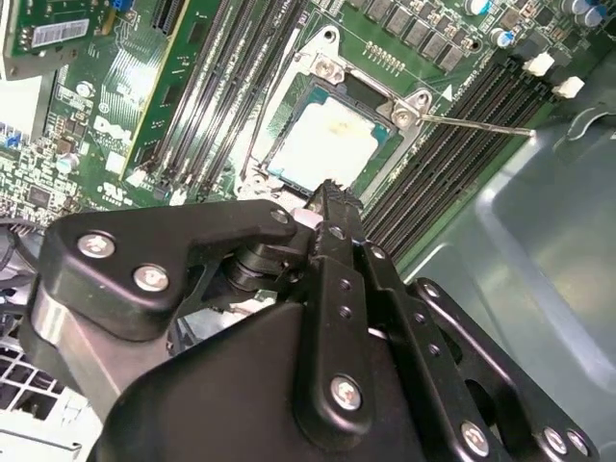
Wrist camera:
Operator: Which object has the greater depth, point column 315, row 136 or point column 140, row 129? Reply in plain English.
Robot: That would be point column 315, row 136.
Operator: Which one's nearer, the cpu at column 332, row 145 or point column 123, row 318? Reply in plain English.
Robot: It's point column 123, row 318.
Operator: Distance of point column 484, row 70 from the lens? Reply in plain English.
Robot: Its depth is about 0.184 meters.
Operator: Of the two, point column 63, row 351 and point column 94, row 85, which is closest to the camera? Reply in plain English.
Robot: point column 63, row 351
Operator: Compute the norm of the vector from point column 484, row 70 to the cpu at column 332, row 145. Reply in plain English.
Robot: Straight line: 0.082 meters.
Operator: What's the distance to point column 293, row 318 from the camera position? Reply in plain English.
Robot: Roughly 0.082 meters from the viewpoint.
